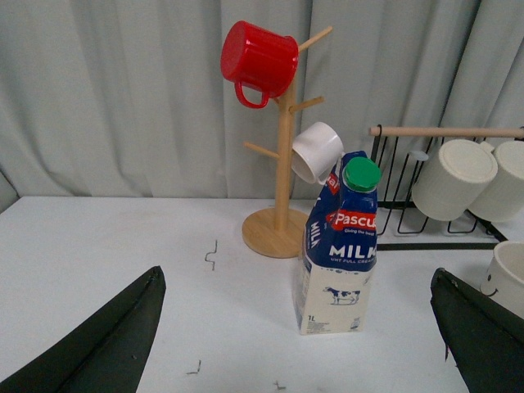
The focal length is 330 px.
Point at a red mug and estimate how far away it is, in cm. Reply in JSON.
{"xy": [259, 60], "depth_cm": 35.7}
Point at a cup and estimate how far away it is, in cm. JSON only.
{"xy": [317, 147], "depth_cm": 47.0}
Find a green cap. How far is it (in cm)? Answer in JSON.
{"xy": [363, 175], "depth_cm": 28.3}
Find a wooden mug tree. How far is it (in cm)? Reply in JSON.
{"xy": [273, 229], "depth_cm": 53.7}
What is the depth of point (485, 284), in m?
0.393
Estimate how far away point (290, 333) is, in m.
0.385
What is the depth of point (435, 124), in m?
0.564
